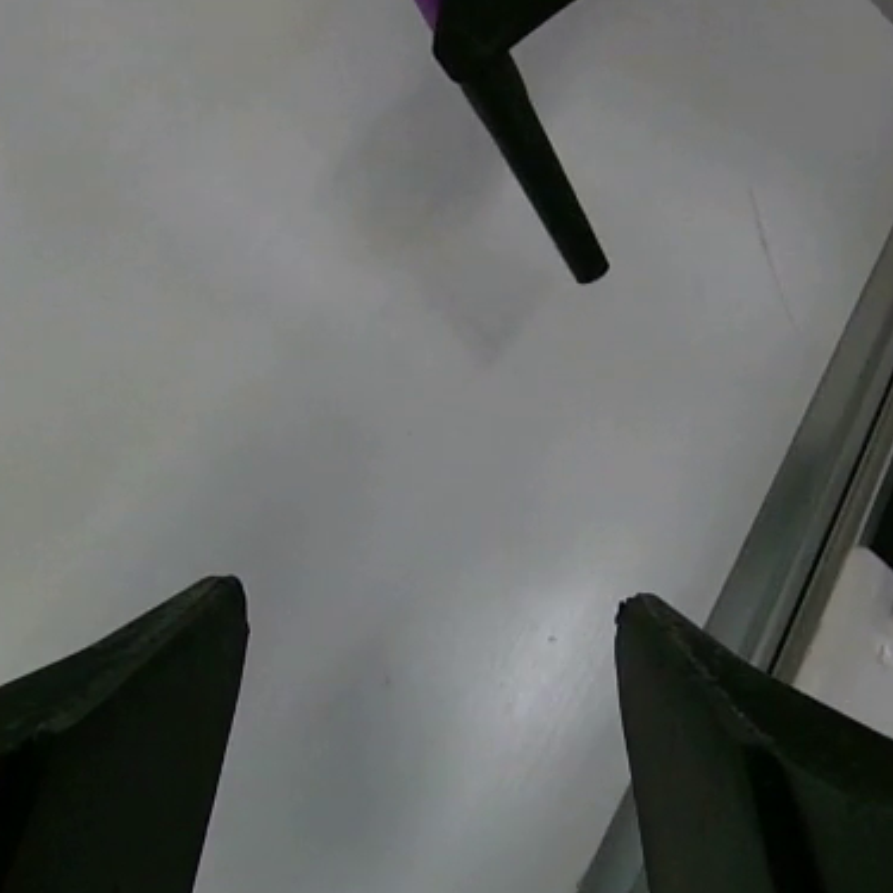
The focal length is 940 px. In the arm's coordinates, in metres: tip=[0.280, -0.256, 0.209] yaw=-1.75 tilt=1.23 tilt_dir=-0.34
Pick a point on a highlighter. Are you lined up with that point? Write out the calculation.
Highlighter: at (539, 148)
Going straight down, the gripper lands at: (209, 710)
Gap right in the picture ≈ 0.059 m
Gap up in the picture ≈ 0.154 m
Picture right, in the arm's axes = (cos(yaw), sin(yaw)) = (cos(-1.75), sin(-1.75)) = (-0.178, -0.984)
Picture up, in the arm's axes = (-sin(yaw), cos(yaw)) = (0.984, -0.178)
Move = gap right × picture right + gap up × picture up = 0.059 × (-0.178, -0.984) + 0.154 × (0.984, -0.178) = (0.141, -0.085) m
New position = tip + move = (0.280, -0.256) + (0.141, -0.085) = (0.421, -0.341) m
Distance to move = √(0.141² + (-0.085)²) = 0.165 m
Lined up (within 0.02 m)? 0.165 ≥ 0.02, so no
